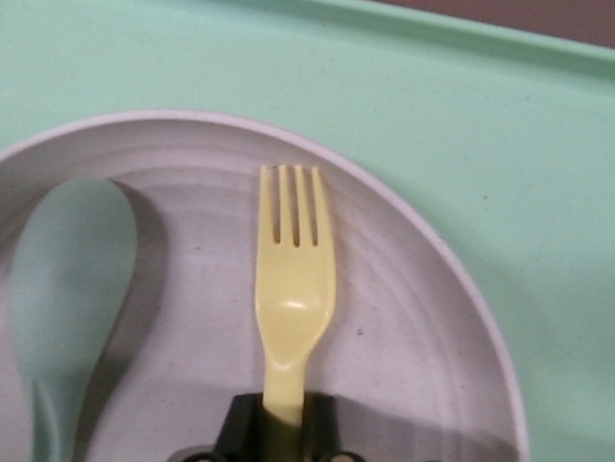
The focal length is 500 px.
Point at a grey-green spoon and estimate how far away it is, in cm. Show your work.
Pixel: (73, 277)
Endpoints: (8, 325), (100, 352)
Apparent span = √((100 − 8)² + (352 − 325)²) = 96 px
Actual span ≈ 2.8 cm
Depth = focal length × actual span / apparent span = 500 × 2.8 / 96 = 14.6 cm
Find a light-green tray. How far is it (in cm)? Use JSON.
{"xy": [572, 160], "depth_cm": 15.3}
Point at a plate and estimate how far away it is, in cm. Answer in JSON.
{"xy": [415, 317], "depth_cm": 15.4}
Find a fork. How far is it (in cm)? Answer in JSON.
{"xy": [291, 304], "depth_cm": 14.9}
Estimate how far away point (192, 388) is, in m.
0.155
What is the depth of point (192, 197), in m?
0.151
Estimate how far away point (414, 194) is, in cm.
15.6
